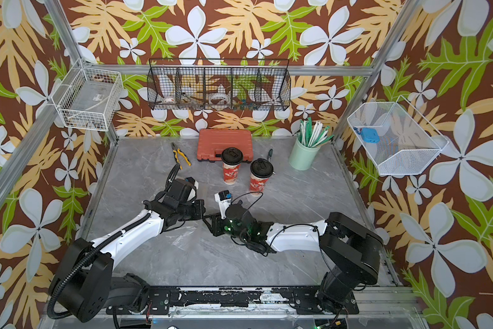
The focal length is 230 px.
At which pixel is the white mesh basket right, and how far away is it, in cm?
(407, 144), 79.3 cm
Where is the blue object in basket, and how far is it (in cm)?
(368, 135), 87.2 cm
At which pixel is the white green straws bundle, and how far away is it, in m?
(311, 133), 1.023 m
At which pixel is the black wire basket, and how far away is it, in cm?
(178, 83), 98.2 cm
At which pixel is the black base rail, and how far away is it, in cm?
(172, 300), 76.2 cm
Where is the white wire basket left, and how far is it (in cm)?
(87, 98), 87.1 cm
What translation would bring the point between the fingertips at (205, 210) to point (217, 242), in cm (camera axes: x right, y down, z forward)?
4.5, 12.6, 1.6
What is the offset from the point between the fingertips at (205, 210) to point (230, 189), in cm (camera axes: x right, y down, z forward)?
10.9, -5.7, 17.3
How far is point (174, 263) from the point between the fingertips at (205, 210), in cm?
22.0
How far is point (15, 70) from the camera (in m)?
0.64
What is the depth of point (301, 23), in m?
0.83
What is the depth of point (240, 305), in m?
0.76
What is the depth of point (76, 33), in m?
0.85
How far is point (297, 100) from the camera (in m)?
1.09
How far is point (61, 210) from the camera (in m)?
0.84
